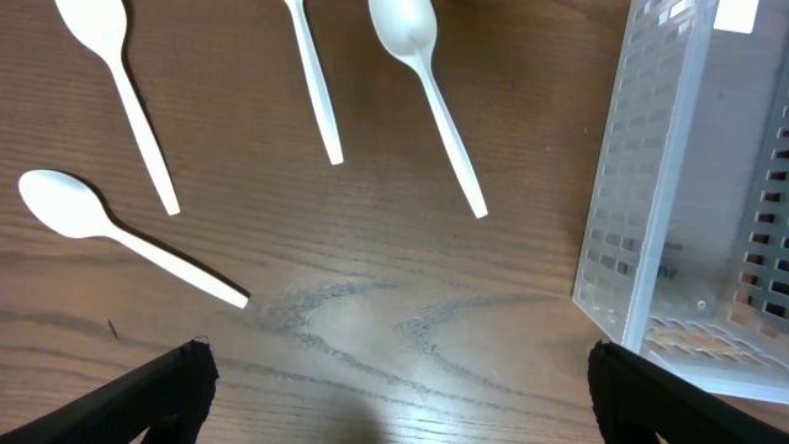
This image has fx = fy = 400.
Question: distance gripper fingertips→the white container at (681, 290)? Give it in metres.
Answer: Around 0.265 metres to the white container.

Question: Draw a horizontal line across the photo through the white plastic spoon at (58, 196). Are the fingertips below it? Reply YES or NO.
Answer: YES.

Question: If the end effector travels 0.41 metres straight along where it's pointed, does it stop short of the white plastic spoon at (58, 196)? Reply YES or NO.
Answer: NO

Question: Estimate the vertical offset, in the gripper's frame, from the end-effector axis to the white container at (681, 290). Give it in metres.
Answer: The up/down offset of the white container at (681, 290) from the tool axis, in the gripper's own frame, is 0.090 metres down.

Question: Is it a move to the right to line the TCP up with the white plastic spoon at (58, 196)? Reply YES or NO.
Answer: NO

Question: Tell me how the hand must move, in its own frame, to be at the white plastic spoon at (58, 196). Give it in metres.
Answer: Move 0.224 metres to the left, 0.028 metres down and 0.172 metres forward.

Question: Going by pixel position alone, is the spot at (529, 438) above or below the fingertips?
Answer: In the picture, the spot at (529, 438) is below the fingertips.

